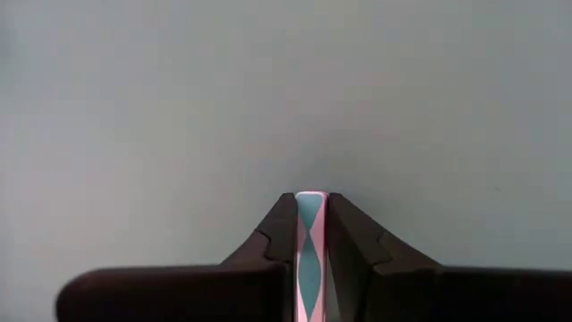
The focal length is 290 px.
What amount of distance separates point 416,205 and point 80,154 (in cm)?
13.4

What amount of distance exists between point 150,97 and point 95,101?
2.6cm

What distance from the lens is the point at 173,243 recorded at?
0.372ft

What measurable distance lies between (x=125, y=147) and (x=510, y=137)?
14.3cm

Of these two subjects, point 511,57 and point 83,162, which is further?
point 83,162

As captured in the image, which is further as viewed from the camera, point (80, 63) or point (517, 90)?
point (80, 63)

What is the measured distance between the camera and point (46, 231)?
0.401ft

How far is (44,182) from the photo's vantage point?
0.405 ft

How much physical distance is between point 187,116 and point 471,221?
11.0 cm

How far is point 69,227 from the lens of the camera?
12.1cm

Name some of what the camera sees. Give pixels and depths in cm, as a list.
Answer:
- copper spoon (311, 223): 9.8 cm

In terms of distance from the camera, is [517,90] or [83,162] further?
[83,162]

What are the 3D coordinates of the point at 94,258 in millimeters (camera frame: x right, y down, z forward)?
(-78, 41, 118)

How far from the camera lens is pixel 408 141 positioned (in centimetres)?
10.2

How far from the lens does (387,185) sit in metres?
0.102

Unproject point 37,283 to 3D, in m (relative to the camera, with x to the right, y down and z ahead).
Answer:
(-0.105, 0.052, 0.122)

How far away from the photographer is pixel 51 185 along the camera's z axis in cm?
12.3

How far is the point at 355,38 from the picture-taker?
10.6 centimetres
